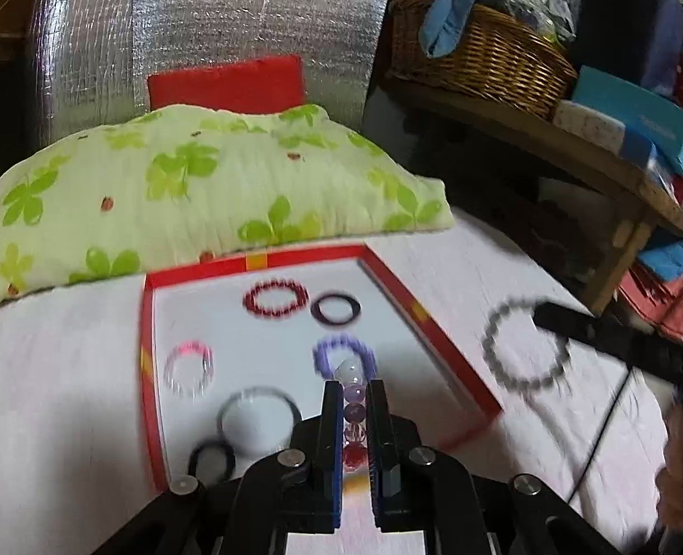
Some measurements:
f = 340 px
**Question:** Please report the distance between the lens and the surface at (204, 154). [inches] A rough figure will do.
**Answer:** Roughly 17 in from the viewpoint.

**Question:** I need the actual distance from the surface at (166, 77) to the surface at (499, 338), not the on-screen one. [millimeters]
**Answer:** Roughly 938 mm.

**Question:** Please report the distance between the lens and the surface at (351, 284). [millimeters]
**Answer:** The camera is 402 mm from the surface at (351, 284).

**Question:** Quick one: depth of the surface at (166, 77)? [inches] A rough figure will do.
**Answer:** The depth is 28 in.

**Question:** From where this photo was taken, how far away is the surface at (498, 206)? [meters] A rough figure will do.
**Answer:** About 0.95 m from the camera.

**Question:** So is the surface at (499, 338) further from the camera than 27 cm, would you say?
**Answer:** yes

